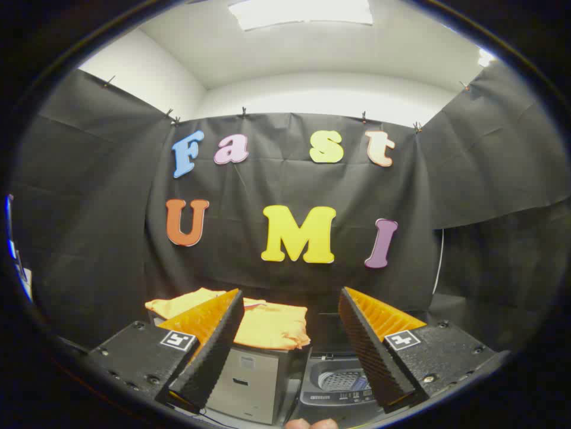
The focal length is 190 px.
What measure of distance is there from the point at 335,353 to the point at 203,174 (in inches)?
47.73

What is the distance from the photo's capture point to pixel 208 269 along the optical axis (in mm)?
1010

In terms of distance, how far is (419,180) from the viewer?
0.83 m

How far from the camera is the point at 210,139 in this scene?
111.3 centimetres

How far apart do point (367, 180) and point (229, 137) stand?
86.2 cm

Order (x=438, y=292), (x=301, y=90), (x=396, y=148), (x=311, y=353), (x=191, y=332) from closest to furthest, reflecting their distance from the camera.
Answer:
1. (x=191, y=332)
2. (x=311, y=353)
3. (x=438, y=292)
4. (x=396, y=148)
5. (x=301, y=90)

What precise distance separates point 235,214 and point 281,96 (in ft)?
4.00

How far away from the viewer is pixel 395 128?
0.91m

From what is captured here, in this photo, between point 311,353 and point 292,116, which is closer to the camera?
point 311,353

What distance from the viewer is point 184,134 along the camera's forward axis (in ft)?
3.85

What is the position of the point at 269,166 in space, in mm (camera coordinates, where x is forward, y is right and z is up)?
(997, -86, 294)

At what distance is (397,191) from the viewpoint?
0.86 metres

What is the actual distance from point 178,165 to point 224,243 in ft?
2.30

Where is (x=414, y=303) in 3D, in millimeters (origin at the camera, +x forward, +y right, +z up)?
(762, 708, -565)

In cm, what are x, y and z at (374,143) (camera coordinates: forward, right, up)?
(92.1, 49.2, 46.0)

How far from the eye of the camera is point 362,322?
0.09m

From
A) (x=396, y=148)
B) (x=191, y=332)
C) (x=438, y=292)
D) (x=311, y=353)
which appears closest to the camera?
(x=191, y=332)

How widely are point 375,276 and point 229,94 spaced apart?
2160mm

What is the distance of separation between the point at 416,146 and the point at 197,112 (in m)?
2.02

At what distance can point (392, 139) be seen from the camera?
90.6cm

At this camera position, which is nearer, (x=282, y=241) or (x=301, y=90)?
(x=282, y=241)

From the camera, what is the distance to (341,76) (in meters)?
1.23

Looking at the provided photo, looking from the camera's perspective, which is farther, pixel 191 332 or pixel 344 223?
pixel 344 223
